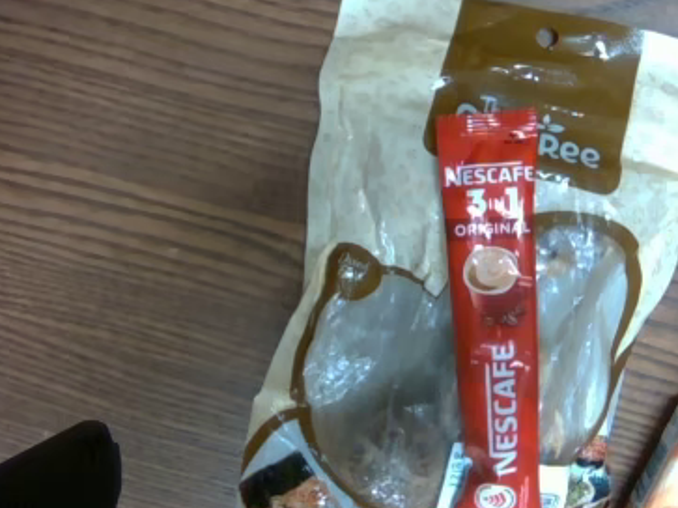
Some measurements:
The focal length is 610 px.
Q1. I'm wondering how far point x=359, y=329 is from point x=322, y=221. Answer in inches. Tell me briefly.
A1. Measured point to point, point x=322, y=221 and point x=359, y=329 are 1.7 in apart.

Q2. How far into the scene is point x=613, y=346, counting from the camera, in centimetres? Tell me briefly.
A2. Point x=613, y=346 appears at a camera distance of 21.9 cm.

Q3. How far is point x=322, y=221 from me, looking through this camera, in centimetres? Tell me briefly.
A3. Relative to the camera, point x=322, y=221 sits at a depth of 23.4 cm.

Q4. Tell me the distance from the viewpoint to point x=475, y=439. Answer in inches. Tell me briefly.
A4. The range from the camera to point x=475, y=439 is 8.2 in.

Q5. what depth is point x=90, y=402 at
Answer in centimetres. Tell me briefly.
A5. Point x=90, y=402 sits 27.9 cm from the camera.

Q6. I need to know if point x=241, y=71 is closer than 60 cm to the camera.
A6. Yes

